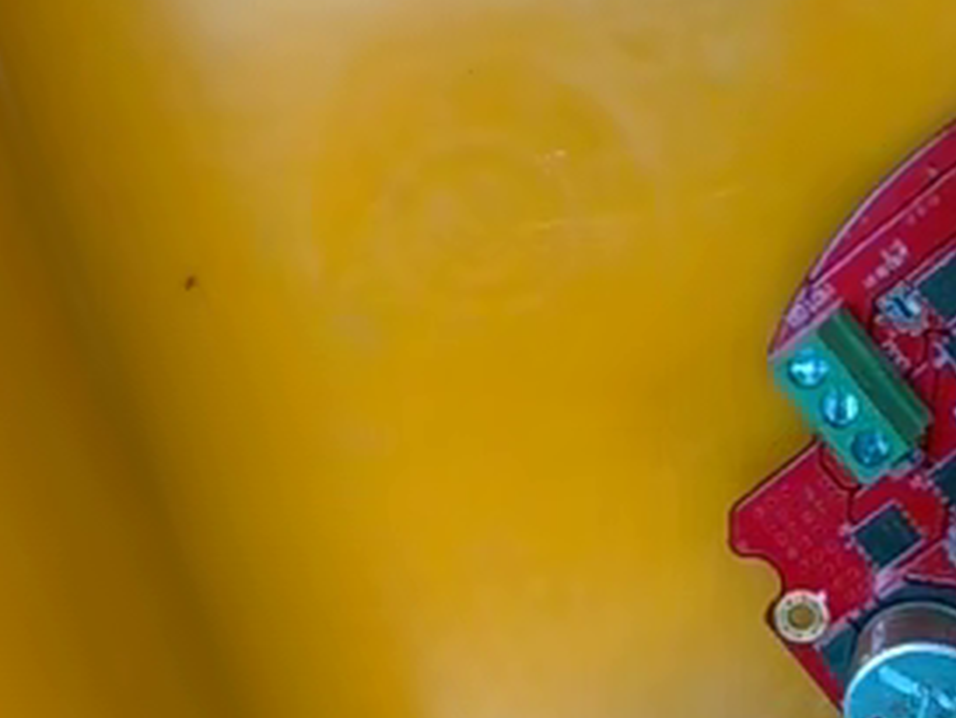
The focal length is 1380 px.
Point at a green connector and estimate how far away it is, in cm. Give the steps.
Pixel: (838, 380)
Opposite edges: (807, 335), (901, 461)
Span in the image = √((901 - 807)² + (461 - 335)²) = 157 px
Physical span ≈ 1.6 cm
Distance = focal length × physical span / span in the image = 1380 × 1.6 / 157 = 14.1 cm
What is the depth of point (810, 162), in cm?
14.6
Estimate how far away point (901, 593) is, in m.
0.154
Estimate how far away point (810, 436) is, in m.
0.156
